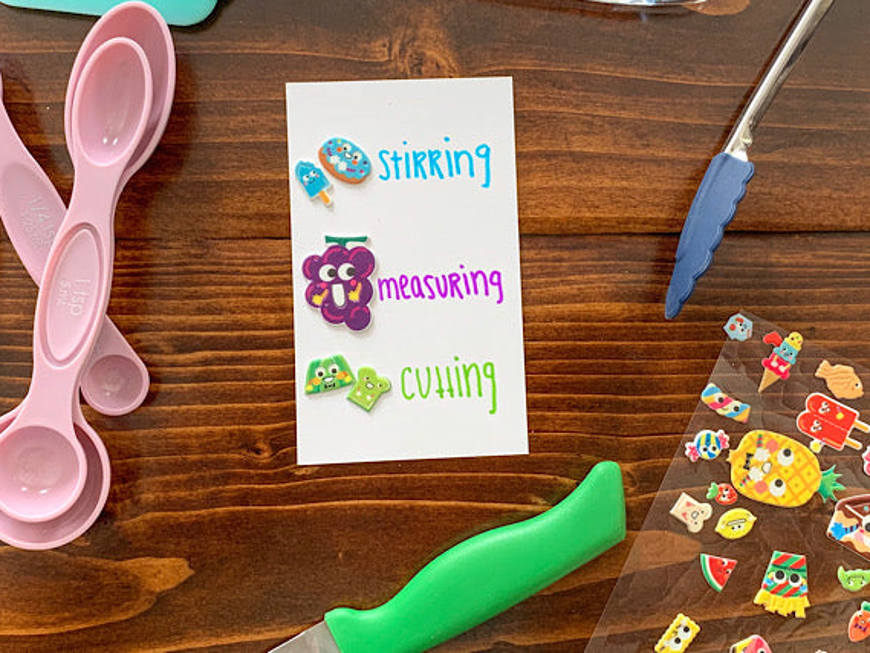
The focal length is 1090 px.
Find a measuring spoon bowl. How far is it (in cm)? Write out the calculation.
Position in the image: (155, 54)
Opposite edges: (127, 2), (139, 168)
Size in the image = √((139 − 127)² + (168 − 2)²) = 166 px
True size ≈ 5.5 cm
Distance = focal length × true size ÷ size in the image = 1090 × 5.5 ÷ 166 = 36.1 cm
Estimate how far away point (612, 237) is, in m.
0.37
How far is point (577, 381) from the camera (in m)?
0.37
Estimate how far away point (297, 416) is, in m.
0.36
